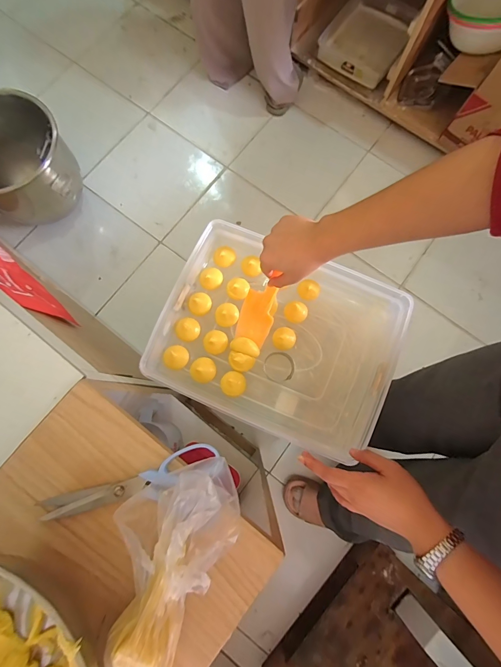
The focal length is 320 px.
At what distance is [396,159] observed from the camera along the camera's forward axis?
1194 millimetres

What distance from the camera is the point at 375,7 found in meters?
1.198

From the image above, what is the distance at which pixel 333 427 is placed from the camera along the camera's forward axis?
53.2cm

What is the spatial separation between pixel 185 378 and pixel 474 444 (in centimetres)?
46.2

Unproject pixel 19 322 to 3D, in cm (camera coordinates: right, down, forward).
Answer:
(-27.7, -1.3, 38.5)

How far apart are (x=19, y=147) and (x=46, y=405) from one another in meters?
1.006

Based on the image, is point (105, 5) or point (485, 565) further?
point (105, 5)

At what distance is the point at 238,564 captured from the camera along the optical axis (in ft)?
1.119

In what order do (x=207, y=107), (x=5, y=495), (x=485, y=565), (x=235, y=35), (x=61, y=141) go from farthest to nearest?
(x=207, y=107) → (x=235, y=35) → (x=61, y=141) → (x=5, y=495) → (x=485, y=565)

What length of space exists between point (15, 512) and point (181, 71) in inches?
59.50

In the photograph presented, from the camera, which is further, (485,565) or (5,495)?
(5,495)

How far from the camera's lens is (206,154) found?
123.8 cm

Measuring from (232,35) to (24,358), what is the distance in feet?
4.166

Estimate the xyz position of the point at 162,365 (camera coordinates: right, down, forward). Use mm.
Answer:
(-148, 54, 540)

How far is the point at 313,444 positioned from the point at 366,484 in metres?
0.162

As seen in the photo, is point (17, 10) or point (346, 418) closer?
point (346, 418)

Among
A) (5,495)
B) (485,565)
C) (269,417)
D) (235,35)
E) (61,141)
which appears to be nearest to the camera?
(485,565)

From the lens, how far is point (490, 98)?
2.949ft

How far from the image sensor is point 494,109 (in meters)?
0.917

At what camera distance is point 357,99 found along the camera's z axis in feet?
3.994

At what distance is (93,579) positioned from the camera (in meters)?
0.327

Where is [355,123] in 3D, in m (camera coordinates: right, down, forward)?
(0.400, -0.806, 1.231)

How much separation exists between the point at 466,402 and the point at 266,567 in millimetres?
366
